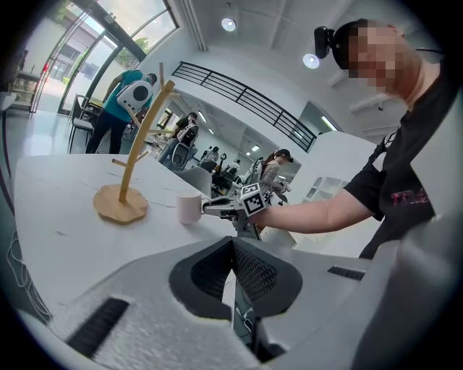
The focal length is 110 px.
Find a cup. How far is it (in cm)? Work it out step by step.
Location: (189, 206)
Endpoints: (176, 207), (201, 207)
Span in the image = 201 - 176 = 25 px
True span: about 7.8 cm
Depth = focal length * true span / span in the image = 110 * 7.8 / 25 = 34.3 cm
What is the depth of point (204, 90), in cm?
291.2
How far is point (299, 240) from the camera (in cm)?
145.6
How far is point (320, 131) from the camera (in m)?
3.089
